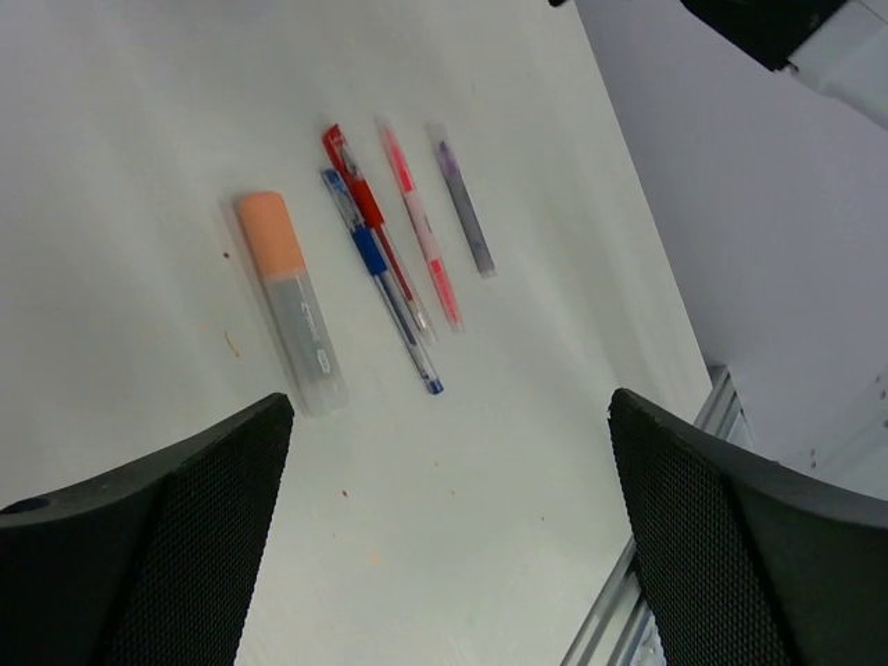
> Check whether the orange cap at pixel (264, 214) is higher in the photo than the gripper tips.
Yes.
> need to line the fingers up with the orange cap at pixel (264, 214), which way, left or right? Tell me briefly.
The orange cap at pixel (264, 214)? left.
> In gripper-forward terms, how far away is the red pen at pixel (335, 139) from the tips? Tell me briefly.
It's 22.0 cm.
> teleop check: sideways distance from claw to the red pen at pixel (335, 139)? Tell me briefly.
6.8 cm left, roughly.
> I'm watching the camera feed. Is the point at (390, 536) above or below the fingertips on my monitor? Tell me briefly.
The point at (390, 536) appears below the fingertips in the 2D image.
